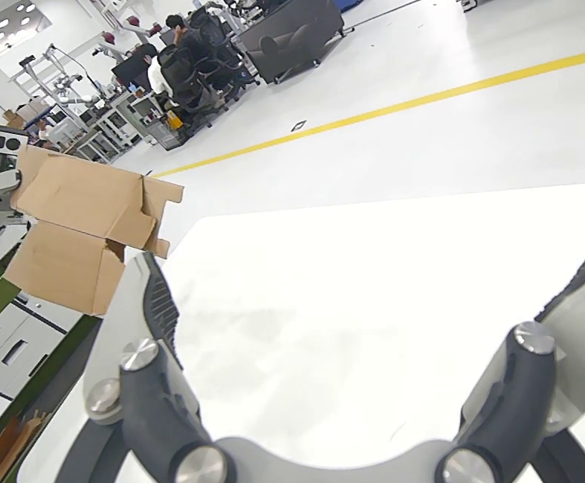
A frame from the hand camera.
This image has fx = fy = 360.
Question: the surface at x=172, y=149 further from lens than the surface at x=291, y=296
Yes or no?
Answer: Yes.

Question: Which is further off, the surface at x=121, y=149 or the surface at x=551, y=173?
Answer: The surface at x=121, y=149.

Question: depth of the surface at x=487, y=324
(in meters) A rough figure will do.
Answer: 0.3 metres.

